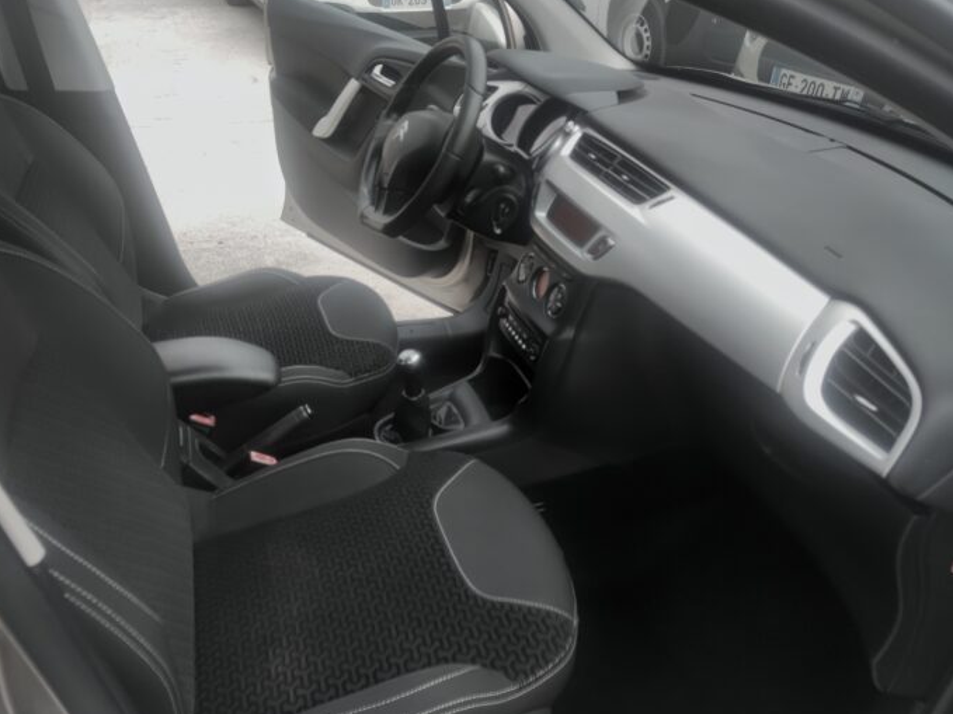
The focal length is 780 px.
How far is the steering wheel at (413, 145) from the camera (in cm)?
138.4
